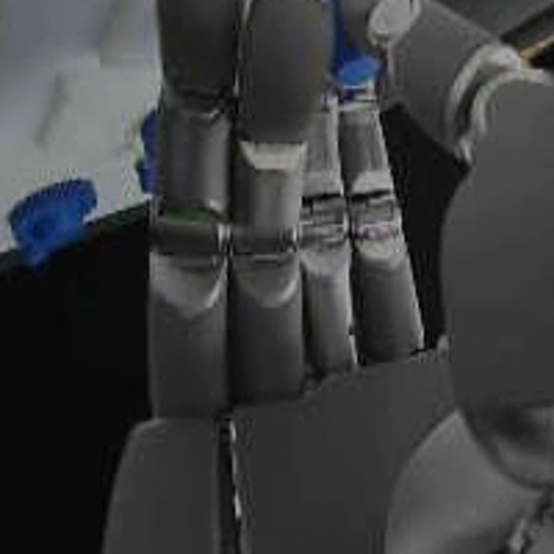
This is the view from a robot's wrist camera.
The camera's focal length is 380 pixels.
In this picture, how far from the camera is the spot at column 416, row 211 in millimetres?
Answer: 1653
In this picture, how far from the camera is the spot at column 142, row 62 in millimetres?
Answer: 143
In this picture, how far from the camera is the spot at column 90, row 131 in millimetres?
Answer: 183
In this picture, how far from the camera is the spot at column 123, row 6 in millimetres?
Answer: 108
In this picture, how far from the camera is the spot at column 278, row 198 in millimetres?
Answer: 86
